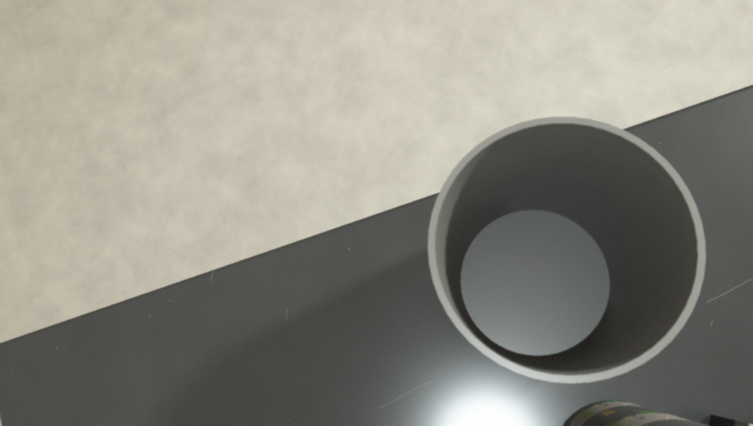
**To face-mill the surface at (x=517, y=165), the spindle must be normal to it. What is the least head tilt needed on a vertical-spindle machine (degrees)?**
88°

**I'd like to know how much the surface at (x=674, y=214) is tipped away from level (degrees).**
89°

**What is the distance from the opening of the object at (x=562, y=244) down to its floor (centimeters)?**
10.5 cm

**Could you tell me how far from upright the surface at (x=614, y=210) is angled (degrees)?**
4°

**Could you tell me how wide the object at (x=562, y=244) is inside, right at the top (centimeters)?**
7.9 cm

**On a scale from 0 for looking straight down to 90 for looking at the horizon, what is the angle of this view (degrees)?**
14°

